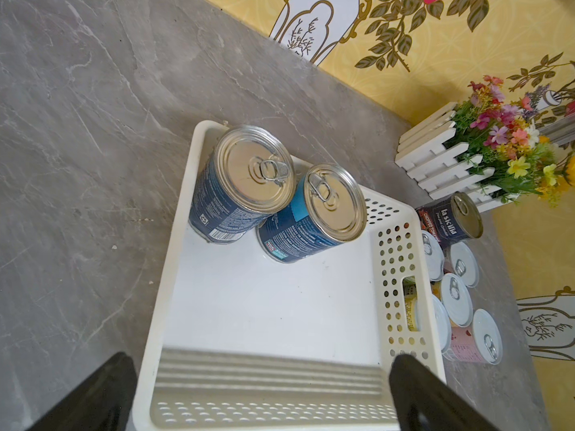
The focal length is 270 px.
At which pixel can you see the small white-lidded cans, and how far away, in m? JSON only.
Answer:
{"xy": [455, 299], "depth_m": 0.450}

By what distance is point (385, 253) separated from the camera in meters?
0.44

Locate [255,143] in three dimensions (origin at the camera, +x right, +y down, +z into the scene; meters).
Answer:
(-0.033, -0.067, 0.264)

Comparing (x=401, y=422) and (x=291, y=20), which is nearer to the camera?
(x=401, y=422)

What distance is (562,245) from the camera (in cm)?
71.5

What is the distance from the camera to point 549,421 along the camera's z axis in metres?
0.60

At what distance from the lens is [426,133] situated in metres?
0.57

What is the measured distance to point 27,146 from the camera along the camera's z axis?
243mm

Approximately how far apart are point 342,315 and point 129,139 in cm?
35.5

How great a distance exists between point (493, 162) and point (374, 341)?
1.240 ft

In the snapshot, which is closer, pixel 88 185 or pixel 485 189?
pixel 88 185

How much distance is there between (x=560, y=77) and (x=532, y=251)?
381mm

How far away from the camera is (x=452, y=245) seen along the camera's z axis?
477 mm

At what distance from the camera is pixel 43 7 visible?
11.57 inches

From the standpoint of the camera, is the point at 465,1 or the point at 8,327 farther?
the point at 465,1

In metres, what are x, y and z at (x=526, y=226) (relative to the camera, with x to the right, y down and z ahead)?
(0.618, 0.027, 0.781)

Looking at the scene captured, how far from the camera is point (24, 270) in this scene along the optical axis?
0.705ft

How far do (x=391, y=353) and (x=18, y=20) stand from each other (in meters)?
0.61
